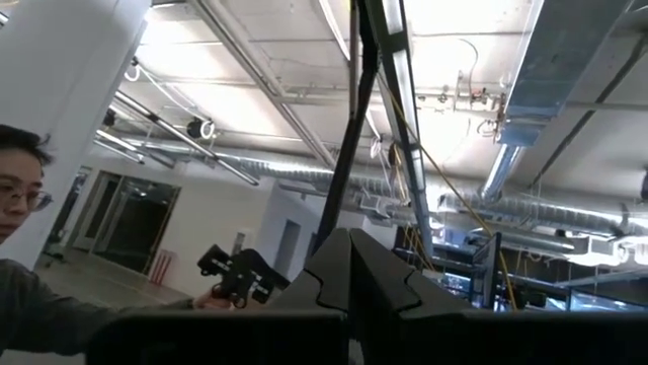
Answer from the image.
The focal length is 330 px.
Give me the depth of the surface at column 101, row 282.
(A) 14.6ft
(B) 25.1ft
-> (A) 14.6ft
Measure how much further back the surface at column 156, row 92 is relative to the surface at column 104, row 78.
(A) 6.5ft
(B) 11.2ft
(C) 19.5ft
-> (A) 6.5ft
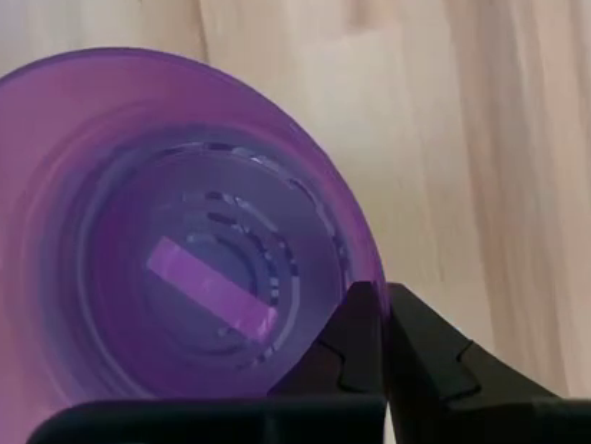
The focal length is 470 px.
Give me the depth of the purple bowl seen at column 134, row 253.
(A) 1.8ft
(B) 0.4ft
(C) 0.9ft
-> (B) 0.4ft
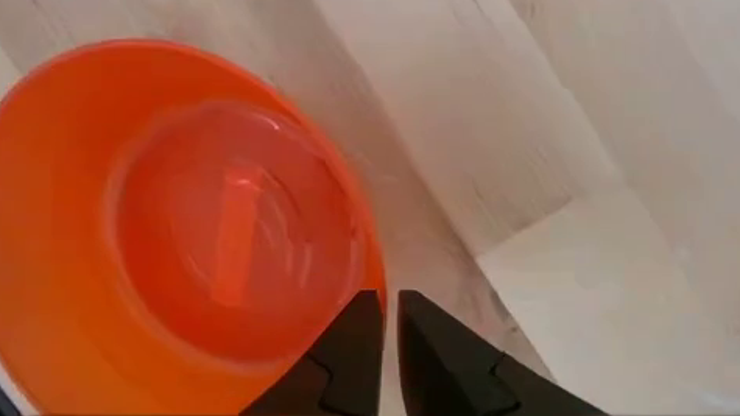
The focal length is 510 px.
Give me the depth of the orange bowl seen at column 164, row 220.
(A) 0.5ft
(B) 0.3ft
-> (A) 0.5ft
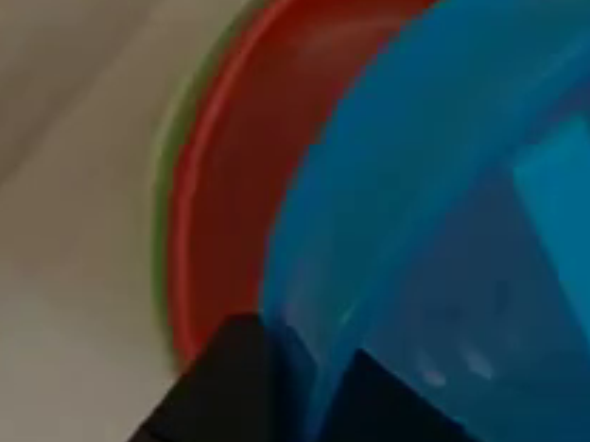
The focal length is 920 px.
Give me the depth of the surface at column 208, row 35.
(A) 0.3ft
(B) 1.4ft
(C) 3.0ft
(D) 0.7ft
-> (D) 0.7ft
